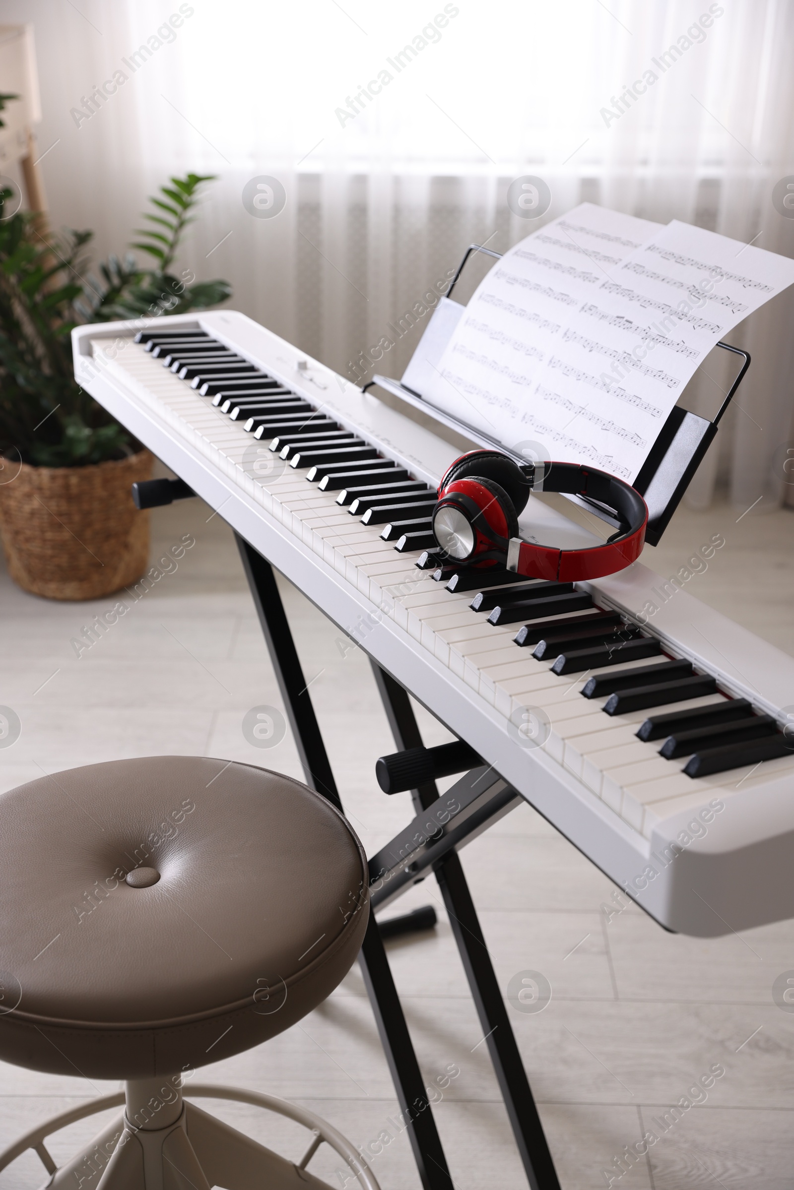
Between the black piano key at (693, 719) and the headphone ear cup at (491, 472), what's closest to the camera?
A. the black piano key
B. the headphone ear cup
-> A. the black piano key
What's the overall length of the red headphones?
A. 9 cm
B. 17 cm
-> B. 17 cm
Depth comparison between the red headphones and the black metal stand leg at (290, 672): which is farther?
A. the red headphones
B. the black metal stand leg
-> B. the black metal stand leg
